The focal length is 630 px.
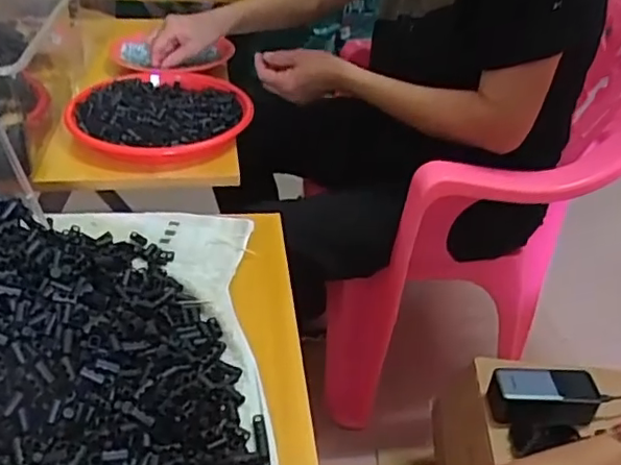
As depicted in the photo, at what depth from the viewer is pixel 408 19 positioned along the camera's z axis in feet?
2.92

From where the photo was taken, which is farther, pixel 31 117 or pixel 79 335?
pixel 31 117

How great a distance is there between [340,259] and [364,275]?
6.0 centimetres

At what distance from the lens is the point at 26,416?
445 millimetres

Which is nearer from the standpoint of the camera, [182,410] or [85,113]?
[182,410]

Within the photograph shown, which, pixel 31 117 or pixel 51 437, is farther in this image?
pixel 31 117

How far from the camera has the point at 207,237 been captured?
660mm

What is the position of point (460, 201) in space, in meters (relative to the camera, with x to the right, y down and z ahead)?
(0.200, -0.041, 0.845)

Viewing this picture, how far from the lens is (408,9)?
88.0 cm

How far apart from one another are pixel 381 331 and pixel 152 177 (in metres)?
0.44

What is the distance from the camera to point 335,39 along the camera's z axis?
1.95 metres

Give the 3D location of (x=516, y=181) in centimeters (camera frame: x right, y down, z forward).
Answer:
(26.6, -6.6, 82.4)

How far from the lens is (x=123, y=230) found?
645 millimetres

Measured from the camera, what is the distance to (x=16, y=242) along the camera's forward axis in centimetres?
52.2

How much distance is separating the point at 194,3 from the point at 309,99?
638 mm

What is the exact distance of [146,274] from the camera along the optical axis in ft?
1.94

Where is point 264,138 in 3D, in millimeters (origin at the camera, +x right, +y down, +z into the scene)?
(-74, -153, 1019)

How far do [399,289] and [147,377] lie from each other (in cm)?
51.6

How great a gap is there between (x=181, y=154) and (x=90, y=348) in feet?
1.10

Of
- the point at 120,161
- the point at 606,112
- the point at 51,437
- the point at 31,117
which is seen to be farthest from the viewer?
the point at 606,112

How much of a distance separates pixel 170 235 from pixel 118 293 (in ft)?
0.40

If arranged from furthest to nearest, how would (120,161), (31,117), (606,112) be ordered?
(606,112)
(31,117)
(120,161)

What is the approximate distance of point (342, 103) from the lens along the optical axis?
941 mm
